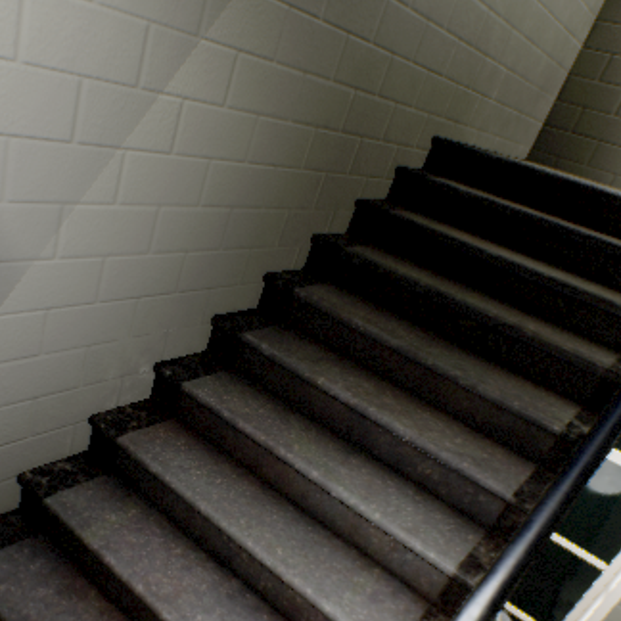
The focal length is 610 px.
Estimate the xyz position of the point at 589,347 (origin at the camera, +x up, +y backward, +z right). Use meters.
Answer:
(-0.18, -2.69, 1.07)

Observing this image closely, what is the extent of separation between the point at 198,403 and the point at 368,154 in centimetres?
150

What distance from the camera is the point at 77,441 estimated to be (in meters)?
2.23

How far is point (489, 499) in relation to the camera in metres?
2.14

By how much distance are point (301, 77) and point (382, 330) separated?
100 cm

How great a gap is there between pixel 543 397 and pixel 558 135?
3163 millimetres

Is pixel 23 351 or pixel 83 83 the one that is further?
pixel 23 351

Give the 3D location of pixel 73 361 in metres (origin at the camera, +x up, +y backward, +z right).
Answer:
(-0.18, -2.04, -0.83)

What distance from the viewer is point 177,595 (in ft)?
5.85

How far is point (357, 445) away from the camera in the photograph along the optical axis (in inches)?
93.5

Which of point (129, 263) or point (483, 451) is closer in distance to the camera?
point (129, 263)

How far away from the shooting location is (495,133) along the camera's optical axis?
4.45m

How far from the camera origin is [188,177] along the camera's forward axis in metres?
2.16

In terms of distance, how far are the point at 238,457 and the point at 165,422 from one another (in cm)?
34

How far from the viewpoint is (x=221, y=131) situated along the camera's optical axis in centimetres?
221

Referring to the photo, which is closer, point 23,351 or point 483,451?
point 23,351

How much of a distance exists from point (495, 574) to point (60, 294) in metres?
1.45

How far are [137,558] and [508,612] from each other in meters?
4.95

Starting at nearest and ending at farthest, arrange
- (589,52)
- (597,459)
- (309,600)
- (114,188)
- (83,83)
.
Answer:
(597,459), (83,83), (309,600), (114,188), (589,52)

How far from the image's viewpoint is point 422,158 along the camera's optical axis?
3695mm

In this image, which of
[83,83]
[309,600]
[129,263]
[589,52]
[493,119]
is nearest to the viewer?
[83,83]

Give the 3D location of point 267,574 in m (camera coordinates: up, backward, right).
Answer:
(-0.86, -1.89, -0.14)

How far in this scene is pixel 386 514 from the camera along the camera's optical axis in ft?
6.60
